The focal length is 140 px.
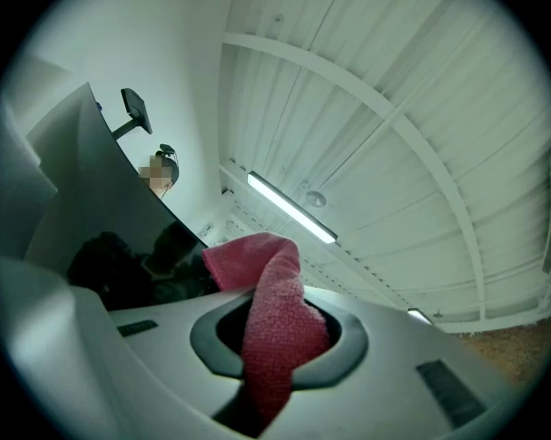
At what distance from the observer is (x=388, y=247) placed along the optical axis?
4.823 feet

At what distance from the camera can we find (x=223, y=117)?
1.394m

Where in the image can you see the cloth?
(265, 294)

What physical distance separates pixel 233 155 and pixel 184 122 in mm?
985

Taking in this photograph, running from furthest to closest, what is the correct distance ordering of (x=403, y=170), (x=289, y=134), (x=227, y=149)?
(x=227, y=149), (x=289, y=134), (x=403, y=170)

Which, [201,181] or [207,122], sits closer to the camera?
[207,122]

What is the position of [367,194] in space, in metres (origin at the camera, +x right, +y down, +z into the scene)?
(0.915, -0.249, 1.202)

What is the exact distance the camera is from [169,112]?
813 mm

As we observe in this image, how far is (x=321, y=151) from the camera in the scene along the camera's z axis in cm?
117.5

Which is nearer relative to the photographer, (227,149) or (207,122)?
(207,122)

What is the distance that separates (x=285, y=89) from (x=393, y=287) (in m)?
3.433

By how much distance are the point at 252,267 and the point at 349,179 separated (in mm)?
1395

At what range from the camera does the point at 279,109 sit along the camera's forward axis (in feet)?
3.523

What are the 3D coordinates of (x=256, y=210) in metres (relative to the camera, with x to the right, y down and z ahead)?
(-0.414, -0.215, 2.953)

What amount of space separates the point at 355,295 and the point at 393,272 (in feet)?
6.915

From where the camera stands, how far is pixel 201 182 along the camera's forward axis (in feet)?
6.576

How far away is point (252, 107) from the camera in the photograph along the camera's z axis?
119.3 cm

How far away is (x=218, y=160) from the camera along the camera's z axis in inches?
77.71
